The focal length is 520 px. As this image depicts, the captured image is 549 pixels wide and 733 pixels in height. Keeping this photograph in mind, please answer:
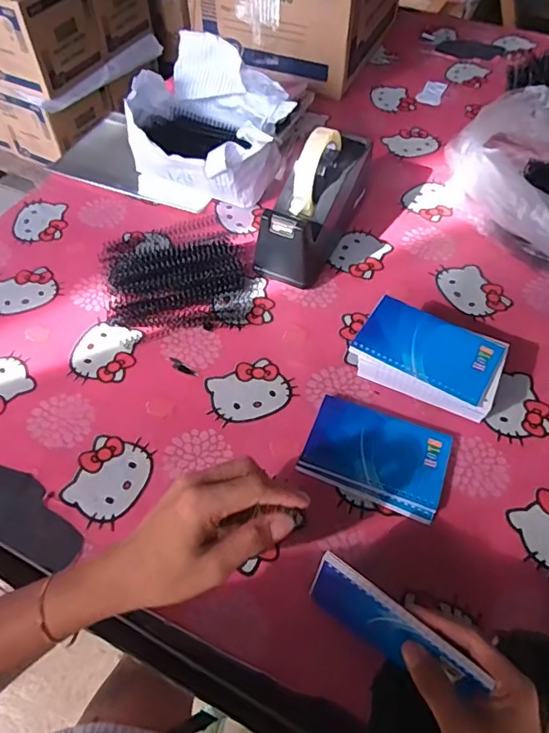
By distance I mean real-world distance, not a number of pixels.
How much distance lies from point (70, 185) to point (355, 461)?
585 mm

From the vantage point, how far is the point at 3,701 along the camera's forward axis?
113.1 cm

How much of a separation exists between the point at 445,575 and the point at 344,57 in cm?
79.4

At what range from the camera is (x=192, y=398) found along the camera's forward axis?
0.543m

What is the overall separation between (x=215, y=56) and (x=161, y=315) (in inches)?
15.34

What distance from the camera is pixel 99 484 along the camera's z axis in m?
0.489

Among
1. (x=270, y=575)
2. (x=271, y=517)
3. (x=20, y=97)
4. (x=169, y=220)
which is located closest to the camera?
(x=271, y=517)

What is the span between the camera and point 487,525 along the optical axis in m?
0.466

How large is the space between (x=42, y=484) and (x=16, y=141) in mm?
2126

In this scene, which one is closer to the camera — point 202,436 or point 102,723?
point 202,436

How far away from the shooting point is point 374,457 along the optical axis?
491mm

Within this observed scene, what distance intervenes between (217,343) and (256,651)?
1.027 feet

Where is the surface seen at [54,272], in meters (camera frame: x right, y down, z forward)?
(-0.278, -0.118, 0.653)

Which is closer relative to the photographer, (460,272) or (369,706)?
(369,706)

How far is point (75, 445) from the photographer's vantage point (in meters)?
0.511

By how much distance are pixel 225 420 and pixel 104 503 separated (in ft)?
0.455

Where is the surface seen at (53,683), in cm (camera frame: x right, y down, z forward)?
(-50.0, 71.7, 117.2)

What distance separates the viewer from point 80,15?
73.88 inches

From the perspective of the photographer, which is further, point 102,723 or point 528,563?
point 102,723

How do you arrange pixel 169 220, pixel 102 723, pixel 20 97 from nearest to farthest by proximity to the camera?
pixel 102 723, pixel 169 220, pixel 20 97

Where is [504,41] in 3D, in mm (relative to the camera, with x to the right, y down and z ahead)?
(454, -641, 1021)

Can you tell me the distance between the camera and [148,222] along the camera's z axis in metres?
0.716

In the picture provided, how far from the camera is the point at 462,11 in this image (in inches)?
83.73
